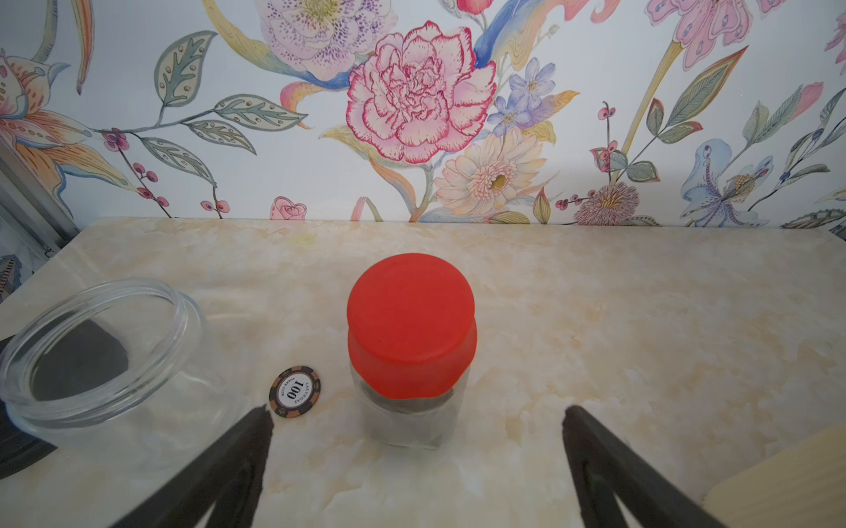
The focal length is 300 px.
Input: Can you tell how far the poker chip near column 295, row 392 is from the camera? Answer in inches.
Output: 9.6
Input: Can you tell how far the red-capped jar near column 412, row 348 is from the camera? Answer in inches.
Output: 5.2
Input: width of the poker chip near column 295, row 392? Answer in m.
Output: 0.039
